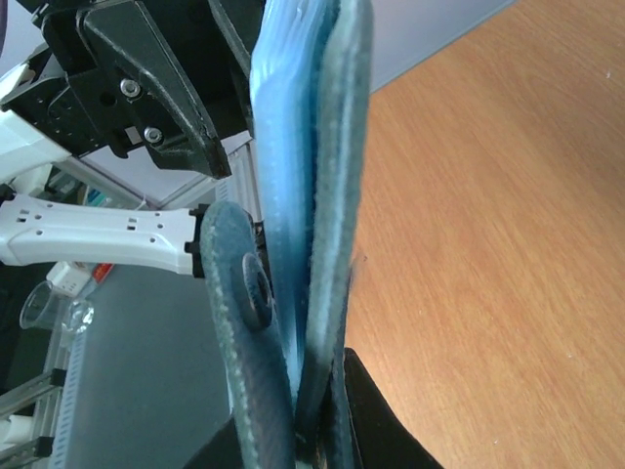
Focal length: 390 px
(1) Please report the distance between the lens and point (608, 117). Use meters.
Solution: I'd say 0.403 meters.
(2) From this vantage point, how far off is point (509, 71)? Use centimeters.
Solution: About 49.7 centimeters.
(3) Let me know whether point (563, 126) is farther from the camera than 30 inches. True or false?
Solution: False
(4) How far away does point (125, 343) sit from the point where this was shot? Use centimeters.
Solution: Approximately 65.6 centimeters.
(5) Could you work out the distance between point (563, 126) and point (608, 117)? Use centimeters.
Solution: The distance is about 4.0 centimeters.
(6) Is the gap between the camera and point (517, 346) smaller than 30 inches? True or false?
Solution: True
